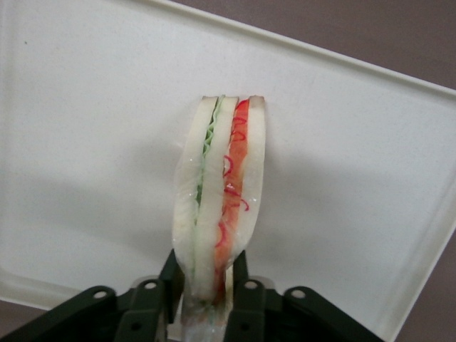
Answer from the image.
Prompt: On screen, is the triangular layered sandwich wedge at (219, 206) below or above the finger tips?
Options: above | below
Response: above

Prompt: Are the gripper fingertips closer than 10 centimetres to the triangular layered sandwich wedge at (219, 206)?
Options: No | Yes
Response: Yes

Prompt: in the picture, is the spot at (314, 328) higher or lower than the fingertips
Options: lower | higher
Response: lower

